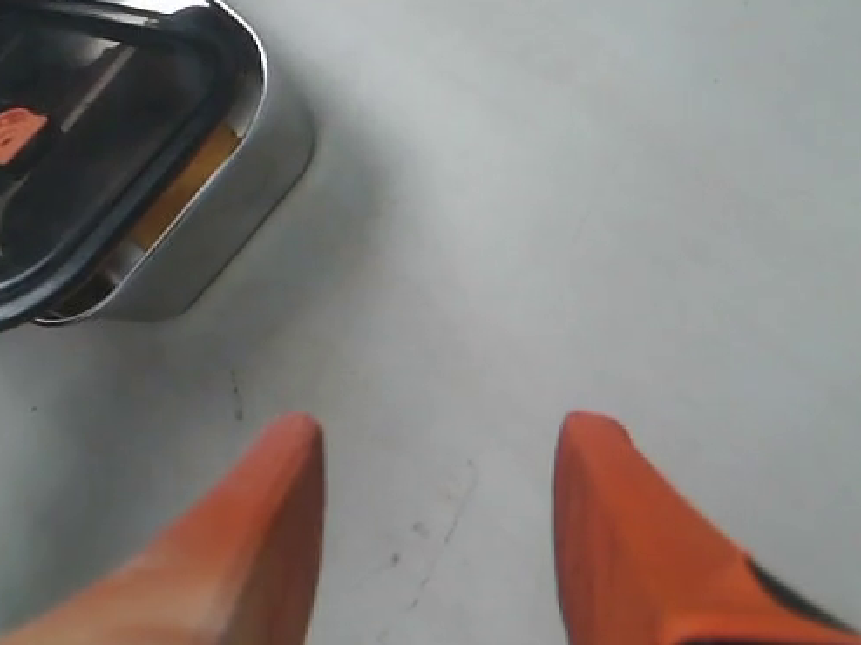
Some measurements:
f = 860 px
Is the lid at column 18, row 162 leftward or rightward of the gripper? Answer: Left, as far as I can tell.
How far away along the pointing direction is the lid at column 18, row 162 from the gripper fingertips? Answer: 9.5 inches or so.
